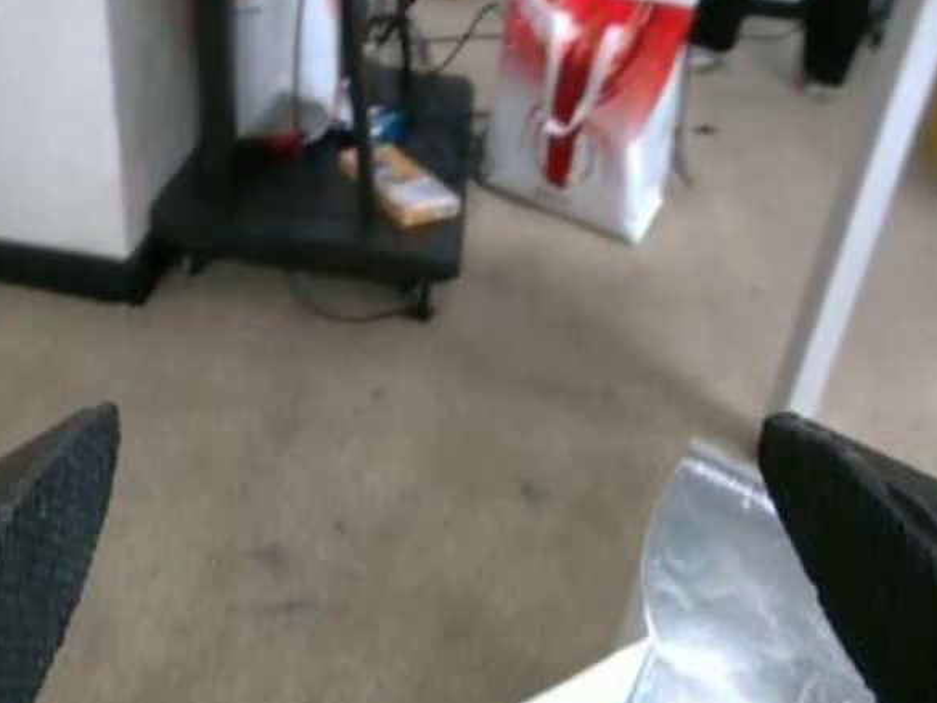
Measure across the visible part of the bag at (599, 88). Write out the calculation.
Actual size ≈ 28.4 cm
Endpoints: (499, 72), (678, 101)
Size in pixels = √((678 - 499)² + (101 - 72)²) = 181 px
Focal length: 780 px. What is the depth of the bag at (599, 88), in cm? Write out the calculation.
Distance = focal length × actual size / size in pixels = 780 × 28.4 / 181 = 122.4 cm
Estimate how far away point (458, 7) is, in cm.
225.2
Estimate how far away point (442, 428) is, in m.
0.885
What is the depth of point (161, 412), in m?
0.863
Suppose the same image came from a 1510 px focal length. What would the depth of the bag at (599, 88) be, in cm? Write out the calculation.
Distance = focal length × actual size / size in pixels = 1510 × 28.4 / 181 = 236.9 cm
